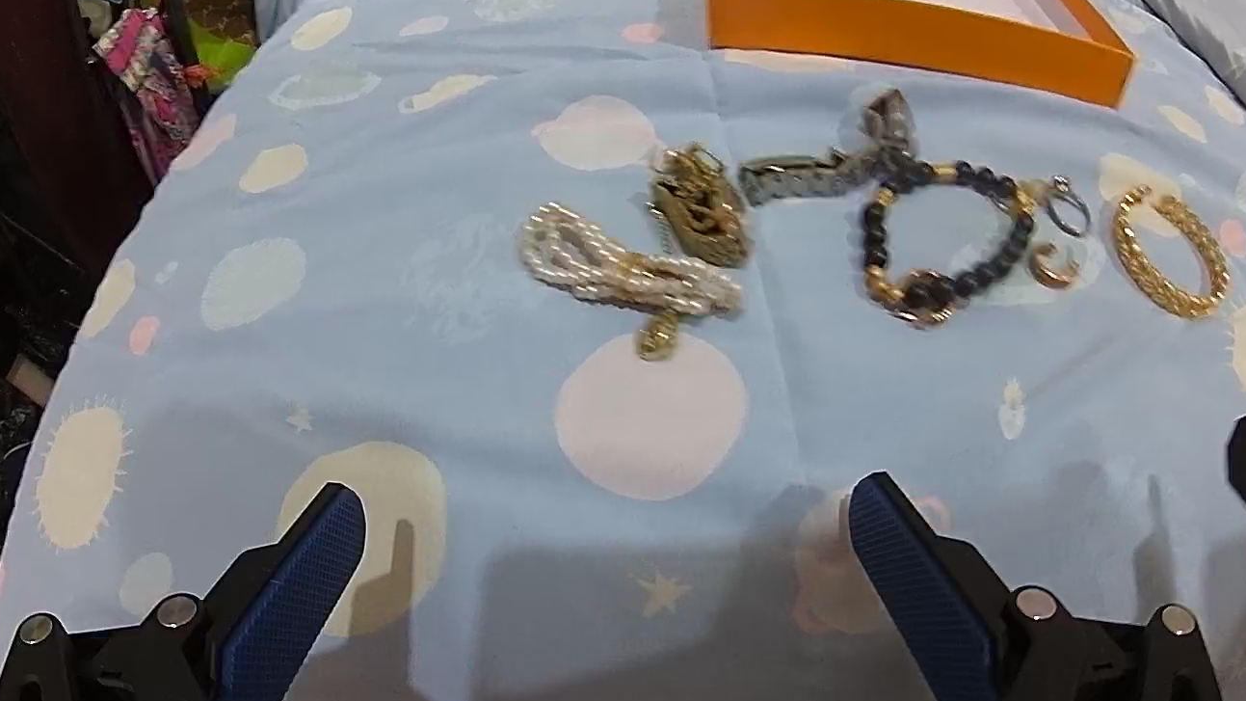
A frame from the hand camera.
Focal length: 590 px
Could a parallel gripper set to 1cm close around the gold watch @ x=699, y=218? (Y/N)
N
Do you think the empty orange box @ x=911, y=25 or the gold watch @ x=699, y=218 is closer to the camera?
gold watch
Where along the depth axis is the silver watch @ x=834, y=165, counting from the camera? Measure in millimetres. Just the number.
177
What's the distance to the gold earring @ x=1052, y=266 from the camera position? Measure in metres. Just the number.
0.148
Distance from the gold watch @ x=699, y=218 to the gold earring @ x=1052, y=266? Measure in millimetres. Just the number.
117
